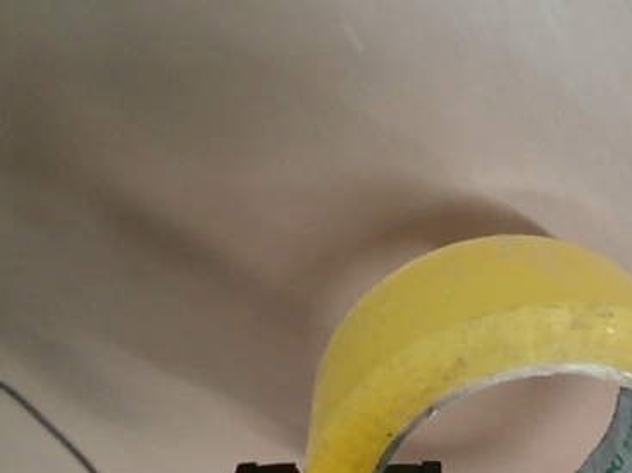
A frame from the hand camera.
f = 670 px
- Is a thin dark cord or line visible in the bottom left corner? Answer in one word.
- Yes
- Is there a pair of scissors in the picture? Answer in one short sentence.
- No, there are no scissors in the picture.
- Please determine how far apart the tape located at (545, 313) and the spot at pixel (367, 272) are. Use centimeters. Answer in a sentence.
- The tape located at (545, 313) and the spot at pixel (367, 272) are 10.3 cm apart.
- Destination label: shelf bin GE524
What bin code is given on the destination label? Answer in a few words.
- Bin GE524
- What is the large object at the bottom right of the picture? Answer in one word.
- Tape
